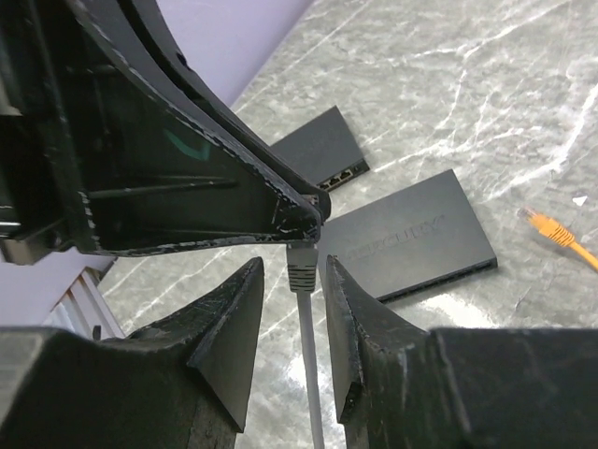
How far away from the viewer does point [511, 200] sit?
Point [511, 200] sits about 34.1 cm away.
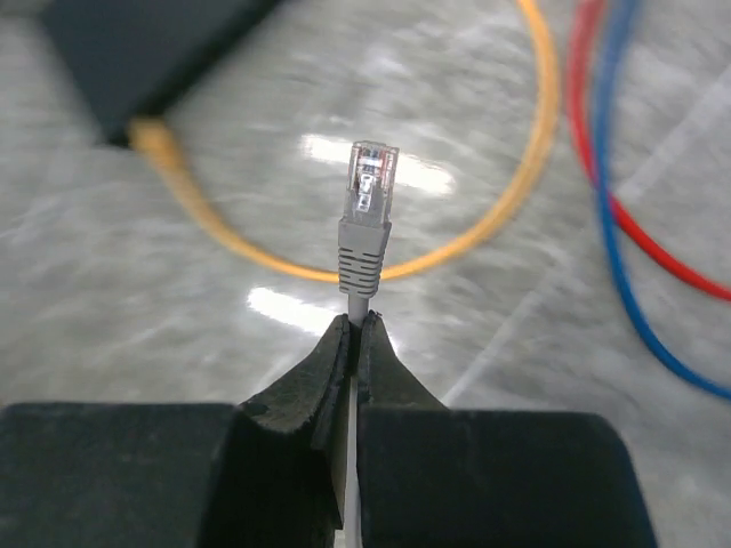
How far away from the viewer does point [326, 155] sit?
Point [326, 155] sits about 25.1 cm away.
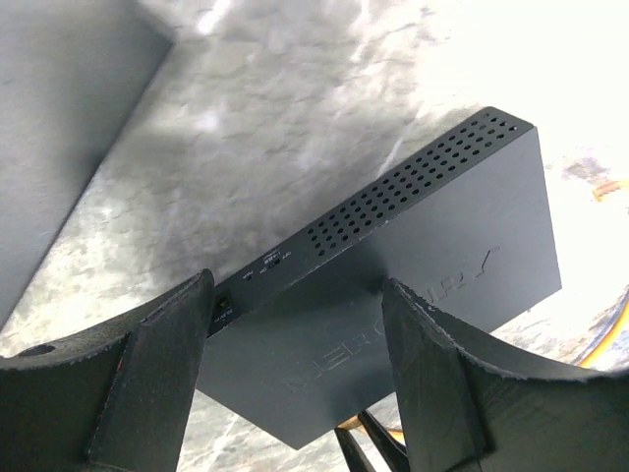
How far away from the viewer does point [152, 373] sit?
Point [152, 373] sits about 9.5 cm away.
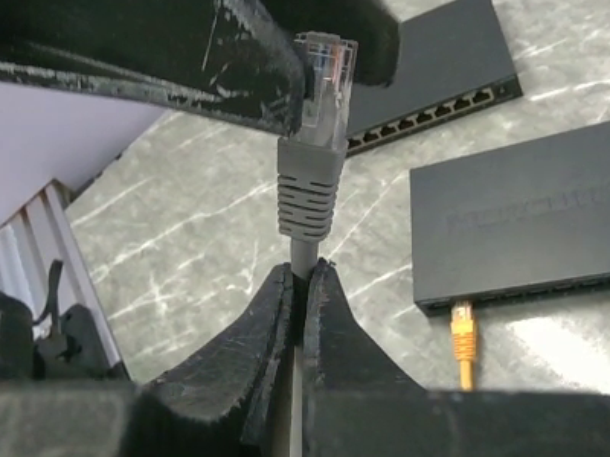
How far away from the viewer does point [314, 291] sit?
Point [314, 291] sits about 12.5 cm away.
